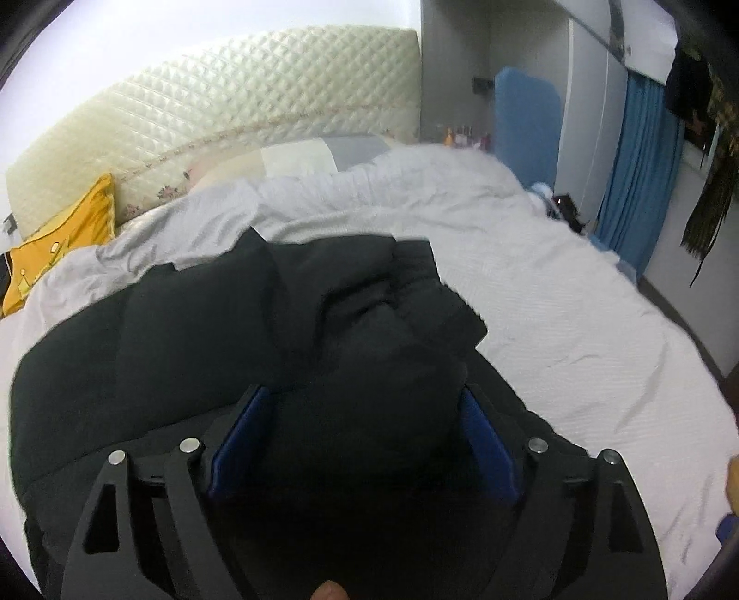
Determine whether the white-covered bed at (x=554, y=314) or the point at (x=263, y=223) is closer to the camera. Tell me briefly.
The white-covered bed at (x=554, y=314), by the look of it.
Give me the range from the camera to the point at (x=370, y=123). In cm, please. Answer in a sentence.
The depth is 86.7 cm.
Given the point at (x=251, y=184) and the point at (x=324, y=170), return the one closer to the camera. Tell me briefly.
the point at (x=251, y=184)
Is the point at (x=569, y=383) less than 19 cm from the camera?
no
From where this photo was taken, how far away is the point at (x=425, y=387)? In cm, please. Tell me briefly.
12.1 cm, roughly.
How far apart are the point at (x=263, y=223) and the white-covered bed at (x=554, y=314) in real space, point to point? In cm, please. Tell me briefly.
Somewhere around 47.7 cm.
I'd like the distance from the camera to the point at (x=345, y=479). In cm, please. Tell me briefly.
About 11.1 cm.
